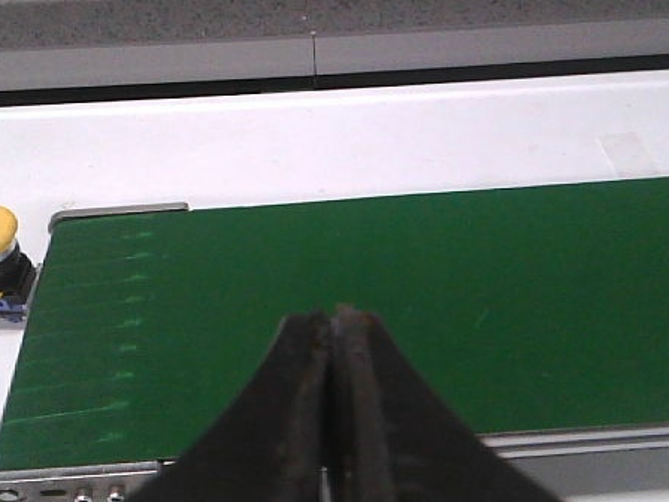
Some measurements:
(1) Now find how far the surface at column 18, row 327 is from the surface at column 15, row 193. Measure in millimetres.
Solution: 120 millimetres
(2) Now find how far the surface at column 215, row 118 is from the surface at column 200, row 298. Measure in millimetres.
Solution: 235 millimetres
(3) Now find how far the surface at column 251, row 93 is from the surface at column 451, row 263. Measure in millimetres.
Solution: 281 millimetres
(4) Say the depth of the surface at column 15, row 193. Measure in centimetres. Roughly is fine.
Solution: 53 centimetres
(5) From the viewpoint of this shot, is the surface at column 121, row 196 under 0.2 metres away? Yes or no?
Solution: no
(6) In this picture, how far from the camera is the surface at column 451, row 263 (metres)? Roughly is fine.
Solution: 0.39 metres
